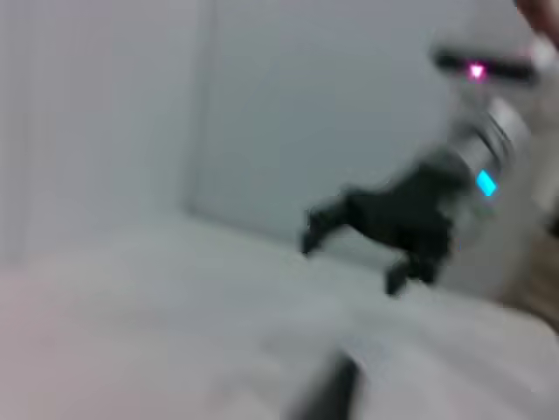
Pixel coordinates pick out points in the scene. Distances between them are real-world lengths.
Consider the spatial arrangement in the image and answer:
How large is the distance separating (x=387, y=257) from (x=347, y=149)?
0.188 meters

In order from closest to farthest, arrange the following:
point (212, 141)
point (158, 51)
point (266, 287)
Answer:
point (266, 287)
point (158, 51)
point (212, 141)

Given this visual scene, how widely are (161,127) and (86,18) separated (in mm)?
247

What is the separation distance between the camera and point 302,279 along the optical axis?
69.5cm

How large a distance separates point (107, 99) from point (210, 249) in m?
0.241

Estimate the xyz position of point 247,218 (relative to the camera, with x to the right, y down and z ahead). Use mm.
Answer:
(-44, 9, 890)

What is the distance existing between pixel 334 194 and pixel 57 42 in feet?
1.516

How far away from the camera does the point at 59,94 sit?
1.939ft

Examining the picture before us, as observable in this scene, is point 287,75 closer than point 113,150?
No

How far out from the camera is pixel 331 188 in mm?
857

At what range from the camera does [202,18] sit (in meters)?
0.855

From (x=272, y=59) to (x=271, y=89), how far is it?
4.5cm

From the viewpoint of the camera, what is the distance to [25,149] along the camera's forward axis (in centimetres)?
55.8

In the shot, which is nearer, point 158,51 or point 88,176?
point 88,176

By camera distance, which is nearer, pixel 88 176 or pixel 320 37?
pixel 88 176

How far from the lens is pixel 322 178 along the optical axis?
2.814 feet

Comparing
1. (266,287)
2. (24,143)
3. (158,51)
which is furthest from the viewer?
(158,51)

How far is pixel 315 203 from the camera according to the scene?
867 millimetres

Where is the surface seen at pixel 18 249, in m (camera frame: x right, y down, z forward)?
(-0.274, 0.040, 0.578)

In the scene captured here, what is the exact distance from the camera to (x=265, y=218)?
886 millimetres

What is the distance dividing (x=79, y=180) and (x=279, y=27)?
391 millimetres

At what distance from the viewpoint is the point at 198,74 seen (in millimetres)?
873

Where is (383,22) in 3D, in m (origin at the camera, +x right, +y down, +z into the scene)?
(0.163, -0.285, 0.803)
